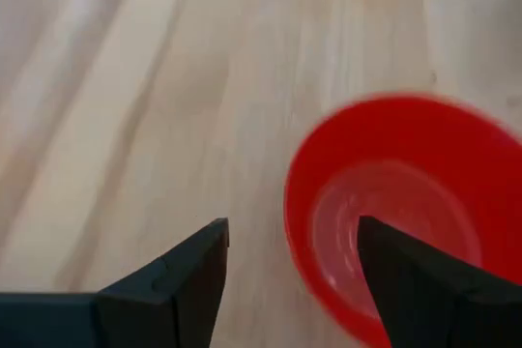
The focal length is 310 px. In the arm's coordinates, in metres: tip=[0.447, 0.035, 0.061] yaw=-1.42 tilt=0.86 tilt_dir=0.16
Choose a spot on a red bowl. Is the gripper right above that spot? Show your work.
Red bowl: at (414, 209)
Where the gripper would land: (282, 267)
Offset right in the image ≈ 0.075 m
Offset up in the image ≈ 0.031 m
Image right, in the arm's axes = (cos(yaw), sin(yaw)) = (cos(-1.42), sin(-1.42)) = (0.150, -0.989)
Image up, in the arm's axes = (-sin(yaw), cos(yaw)) = (0.989, 0.150)
Move = offset right × image right + offset up × image up = 0.075 × (0.150, -0.989) + 0.031 × (0.989, 0.150) = (0.042, -0.070) m
New position = tip + move = (0.447, 0.035) + (0.042, -0.070) = (0.489, -0.035) m
Distance to move = √(0.042² + (-0.070)²) = 0.082 m
Lined up (within 0.02 m)? 0.082 ≥ 0.02, so no
